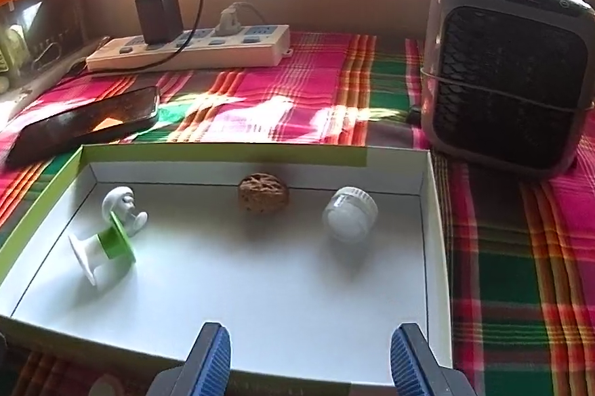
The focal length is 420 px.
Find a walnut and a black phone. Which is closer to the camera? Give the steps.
Walnut: at (262, 194), depth ~ 23.4 cm
Black phone: at (112, 118), depth ~ 34.2 cm
Compare the depths: 23.4 < 34.2
Answer: walnut
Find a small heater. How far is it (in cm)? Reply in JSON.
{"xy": [511, 60], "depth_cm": 21.6}
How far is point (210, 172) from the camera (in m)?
0.267
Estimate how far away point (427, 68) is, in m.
0.257
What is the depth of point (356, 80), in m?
0.387
